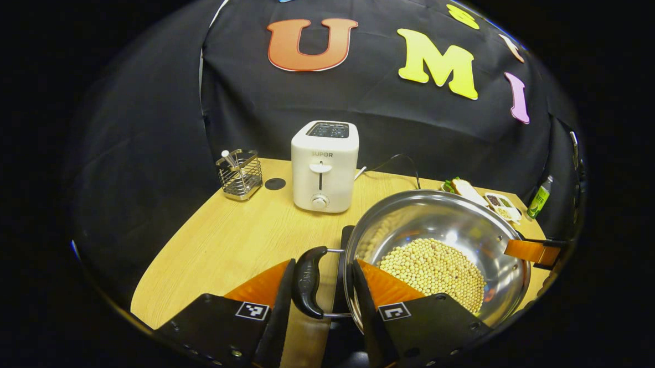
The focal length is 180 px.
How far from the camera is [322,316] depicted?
0.272ft

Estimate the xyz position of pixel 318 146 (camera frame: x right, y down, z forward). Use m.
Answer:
(-0.014, -0.066, 0.269)

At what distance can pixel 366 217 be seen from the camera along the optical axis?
181 mm

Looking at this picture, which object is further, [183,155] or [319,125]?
[183,155]

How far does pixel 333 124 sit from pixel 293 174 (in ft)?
0.60

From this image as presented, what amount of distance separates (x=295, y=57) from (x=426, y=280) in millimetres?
691

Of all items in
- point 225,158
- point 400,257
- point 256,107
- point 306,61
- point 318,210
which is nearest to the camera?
point 400,257

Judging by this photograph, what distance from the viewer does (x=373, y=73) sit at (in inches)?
18.27

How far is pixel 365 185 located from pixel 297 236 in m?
0.26

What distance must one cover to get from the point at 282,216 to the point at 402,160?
48.6cm

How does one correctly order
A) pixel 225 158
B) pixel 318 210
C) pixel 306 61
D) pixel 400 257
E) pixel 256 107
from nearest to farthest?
pixel 400 257
pixel 225 158
pixel 318 210
pixel 306 61
pixel 256 107

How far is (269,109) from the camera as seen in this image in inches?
20.48

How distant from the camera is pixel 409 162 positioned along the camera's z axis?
60.5 centimetres

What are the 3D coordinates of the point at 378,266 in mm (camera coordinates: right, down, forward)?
(64, 117, 194)

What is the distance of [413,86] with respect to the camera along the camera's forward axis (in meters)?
0.47

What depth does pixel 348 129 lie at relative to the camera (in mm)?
372

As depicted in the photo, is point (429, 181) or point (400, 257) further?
point (429, 181)

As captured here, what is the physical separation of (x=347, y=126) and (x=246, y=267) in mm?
386

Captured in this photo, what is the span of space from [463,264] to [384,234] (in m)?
0.14

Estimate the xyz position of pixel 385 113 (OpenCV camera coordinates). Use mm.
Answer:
(192, -271, 528)

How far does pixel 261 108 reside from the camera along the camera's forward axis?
1.697ft

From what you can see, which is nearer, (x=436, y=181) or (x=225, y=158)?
(x=225, y=158)

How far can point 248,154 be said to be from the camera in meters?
0.38
